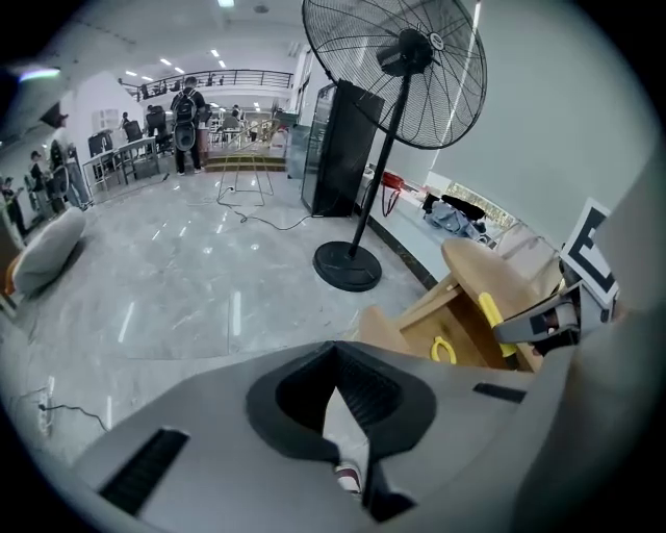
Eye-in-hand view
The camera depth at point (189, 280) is 24 in.
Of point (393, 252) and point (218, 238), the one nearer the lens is point (218, 238).
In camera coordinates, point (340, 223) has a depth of 54 in.
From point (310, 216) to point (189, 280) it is 41 in.
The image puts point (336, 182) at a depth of 47 in.
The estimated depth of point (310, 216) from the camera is 53 in.
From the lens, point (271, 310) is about 24 in away.
